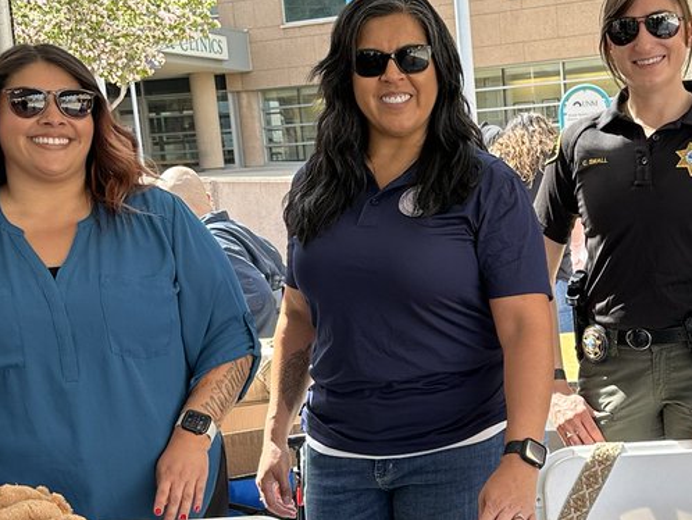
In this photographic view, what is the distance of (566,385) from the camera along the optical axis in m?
2.58

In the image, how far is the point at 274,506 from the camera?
2203 millimetres

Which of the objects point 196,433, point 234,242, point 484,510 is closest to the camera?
point 484,510

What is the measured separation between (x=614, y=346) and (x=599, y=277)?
164mm

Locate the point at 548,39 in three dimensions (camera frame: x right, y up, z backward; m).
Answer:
(4.89, 5.31, -25.46)

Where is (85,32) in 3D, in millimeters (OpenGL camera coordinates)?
(-3476, 3084, -15423)

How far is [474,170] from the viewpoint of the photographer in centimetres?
201

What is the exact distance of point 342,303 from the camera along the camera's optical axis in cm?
203

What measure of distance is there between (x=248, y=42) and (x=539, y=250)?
96.6ft

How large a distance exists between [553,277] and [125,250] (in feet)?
3.10

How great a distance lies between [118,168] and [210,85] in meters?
29.6

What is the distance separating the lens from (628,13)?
7.48ft

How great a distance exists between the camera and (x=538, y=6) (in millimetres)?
25544

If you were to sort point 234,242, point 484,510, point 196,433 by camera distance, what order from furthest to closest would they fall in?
1. point 234,242
2. point 196,433
3. point 484,510

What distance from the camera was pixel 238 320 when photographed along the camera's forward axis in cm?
218

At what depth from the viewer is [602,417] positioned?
2424 mm

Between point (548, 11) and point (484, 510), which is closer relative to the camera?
point (484, 510)

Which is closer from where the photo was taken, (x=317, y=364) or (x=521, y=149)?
(x=317, y=364)

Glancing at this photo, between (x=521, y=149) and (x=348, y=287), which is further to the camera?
(x=521, y=149)

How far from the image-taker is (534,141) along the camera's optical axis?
14.9 feet

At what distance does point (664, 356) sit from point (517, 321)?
1.78 feet

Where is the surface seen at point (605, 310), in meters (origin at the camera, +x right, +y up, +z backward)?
(0.59, -0.12, -2.38)

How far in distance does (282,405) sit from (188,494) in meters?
0.30
